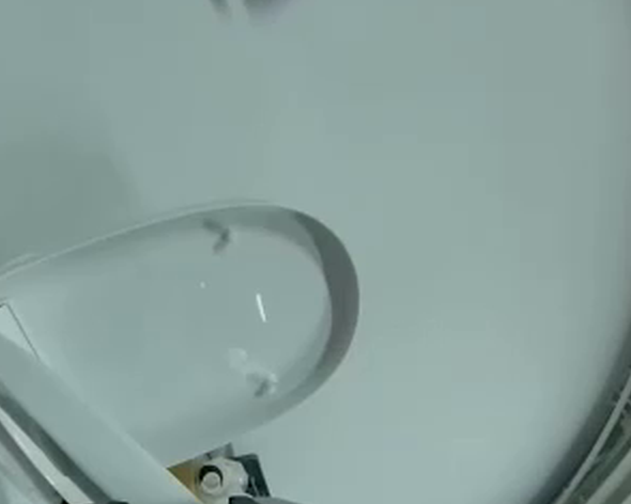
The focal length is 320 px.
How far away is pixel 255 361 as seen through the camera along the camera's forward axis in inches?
19.17

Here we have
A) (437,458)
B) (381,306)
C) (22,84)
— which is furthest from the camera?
(437,458)

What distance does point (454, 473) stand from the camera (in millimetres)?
1258

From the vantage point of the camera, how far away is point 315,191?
702 mm

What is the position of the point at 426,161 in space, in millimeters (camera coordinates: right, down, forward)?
(243, -198, 764)

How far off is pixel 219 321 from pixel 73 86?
20.24 inches

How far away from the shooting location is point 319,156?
2.246 feet

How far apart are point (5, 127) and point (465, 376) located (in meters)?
1.367

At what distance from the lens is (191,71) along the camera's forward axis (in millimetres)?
559

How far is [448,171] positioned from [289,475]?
1021mm

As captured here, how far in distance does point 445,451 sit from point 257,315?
1132 mm

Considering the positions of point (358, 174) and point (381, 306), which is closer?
point (358, 174)

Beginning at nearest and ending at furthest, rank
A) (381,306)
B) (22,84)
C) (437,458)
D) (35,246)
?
(22,84)
(35,246)
(381,306)
(437,458)

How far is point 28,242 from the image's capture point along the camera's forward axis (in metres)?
0.513

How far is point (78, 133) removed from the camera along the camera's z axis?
0.508m

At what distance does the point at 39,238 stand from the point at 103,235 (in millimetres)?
372

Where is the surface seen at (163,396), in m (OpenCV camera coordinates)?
(-0.223, 0.219, 0.423)

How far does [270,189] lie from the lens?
26.35 inches

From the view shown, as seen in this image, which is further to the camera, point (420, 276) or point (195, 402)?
point (420, 276)

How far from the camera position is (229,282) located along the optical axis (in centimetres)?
44.4

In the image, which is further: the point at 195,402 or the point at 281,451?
the point at 281,451

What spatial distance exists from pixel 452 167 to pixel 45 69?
2.765ft

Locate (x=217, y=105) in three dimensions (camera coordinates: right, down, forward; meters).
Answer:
(-0.161, -0.279, 0.592)
